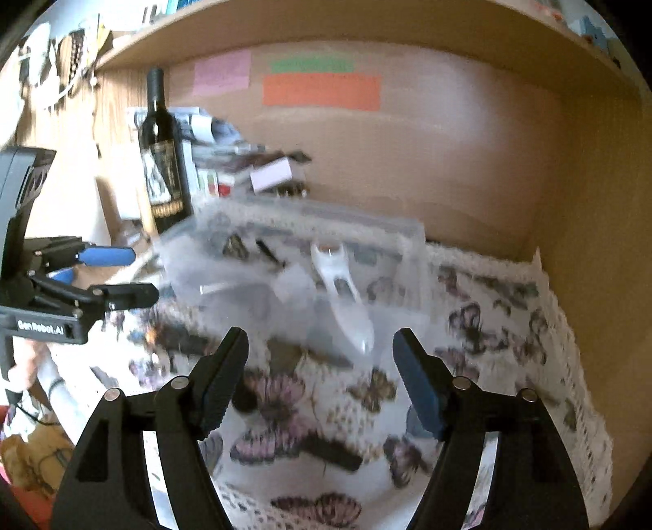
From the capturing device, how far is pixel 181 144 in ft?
1.03

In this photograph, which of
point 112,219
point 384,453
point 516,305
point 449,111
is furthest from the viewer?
point 112,219

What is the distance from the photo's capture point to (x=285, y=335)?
226 millimetres

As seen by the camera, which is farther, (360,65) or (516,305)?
(360,65)

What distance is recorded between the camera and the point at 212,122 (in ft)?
1.00

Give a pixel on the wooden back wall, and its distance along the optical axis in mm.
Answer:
[408, 155], 357 mm

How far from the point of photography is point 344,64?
29.9cm

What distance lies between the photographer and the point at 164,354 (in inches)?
7.56

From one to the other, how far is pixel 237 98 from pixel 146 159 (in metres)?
0.21

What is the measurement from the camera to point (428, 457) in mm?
134

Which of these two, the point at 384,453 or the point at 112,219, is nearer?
the point at 384,453

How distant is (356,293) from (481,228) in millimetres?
293

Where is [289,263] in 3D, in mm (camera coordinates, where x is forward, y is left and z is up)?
(317, 39, 8)

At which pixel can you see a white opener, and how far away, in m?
(342, 294), 0.248 m

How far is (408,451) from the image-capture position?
0.14 meters

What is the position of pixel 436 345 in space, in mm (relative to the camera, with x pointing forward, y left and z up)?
(223, -115, -74)

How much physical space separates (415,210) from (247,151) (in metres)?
0.29

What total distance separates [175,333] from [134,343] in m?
0.05

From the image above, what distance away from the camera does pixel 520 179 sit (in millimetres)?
300
